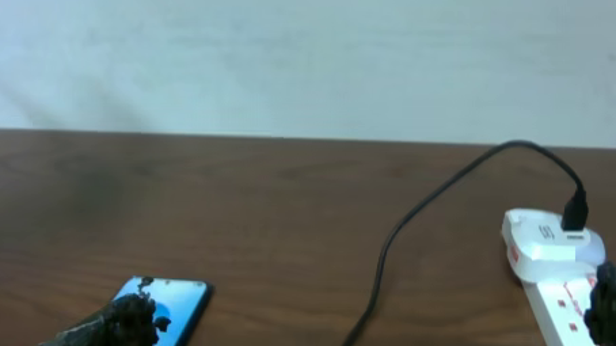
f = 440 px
Question: The phone — how far ahead of the fingertips along the approach axis? Measure in cm. A rough figure will do.
Answer: Roughly 20 centimeters.

Question: Relative to the hand, does the phone fall on the left or right?
Answer: Left.

